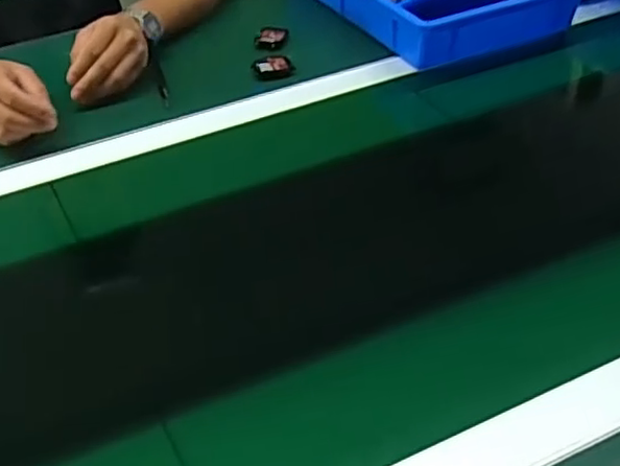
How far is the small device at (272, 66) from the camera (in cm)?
80.1
